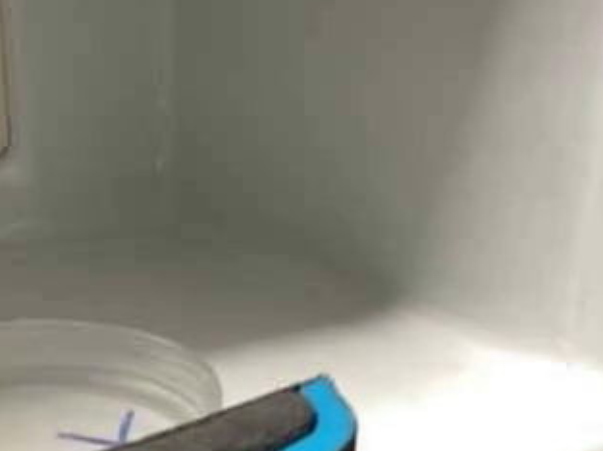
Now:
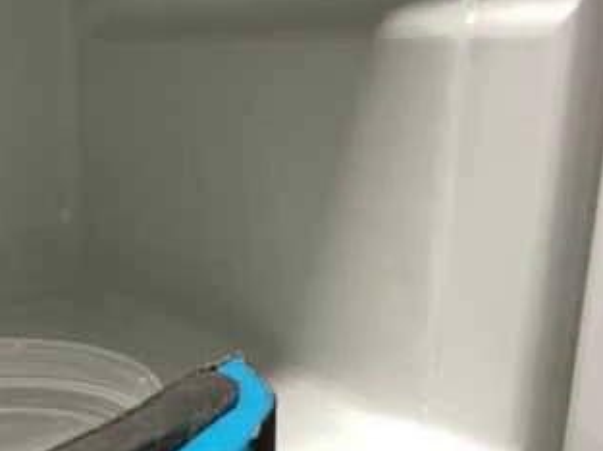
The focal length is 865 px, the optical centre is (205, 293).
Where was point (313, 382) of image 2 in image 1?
[434, 318]
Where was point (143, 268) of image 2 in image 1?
[242, 204]
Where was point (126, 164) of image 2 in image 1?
[227, 93]
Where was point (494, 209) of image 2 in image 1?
out of view
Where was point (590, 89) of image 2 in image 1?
out of view
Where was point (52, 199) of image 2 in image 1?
[147, 133]
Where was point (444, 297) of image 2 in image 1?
[597, 219]
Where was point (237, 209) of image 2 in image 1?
[352, 134]
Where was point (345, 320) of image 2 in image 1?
[474, 250]
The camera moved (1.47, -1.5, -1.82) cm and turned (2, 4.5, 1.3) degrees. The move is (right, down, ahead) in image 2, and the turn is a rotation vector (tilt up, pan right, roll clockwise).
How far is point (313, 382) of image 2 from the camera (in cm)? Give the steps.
Match in image 1: (434, 318)
Lens distortion: small
Corrected for the turn = (434, 318) rotated by (-2, -4.5, -1.3) degrees = (364, 343)
Disparity in x = 364 - 313 = 51 px
Pixels from centre = 364 - 205 = 159 px
Depth = (focal length · move right - pixels from centre · move ahead) / disparity = (865 · 1.47 - 159 · (-1.82)) / 51 = (1271.55 - (-289.38)) / 51 = 1560.93 / 51 = 30.6 cm
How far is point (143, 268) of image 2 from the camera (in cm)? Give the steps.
Match in image 1: (242, 204)
Lens distortion: small
Corrected for the turn = (242, 204) rotated by (-2, -4.5, -1.3) degrees = (172, 234)
Disparity in y = 234 - 268 = -34 px
Pixels from centre = 234 - 293 = -59 px
Depth = (focal length · move down - pixels from centre · move ahead) / disparity = (865 · (-1.5) - (-59) · (-1.82)) / (-34) = (-1297.5 - 107.38) / (-34) = -1404.88 / (-34) = 41.3 cm
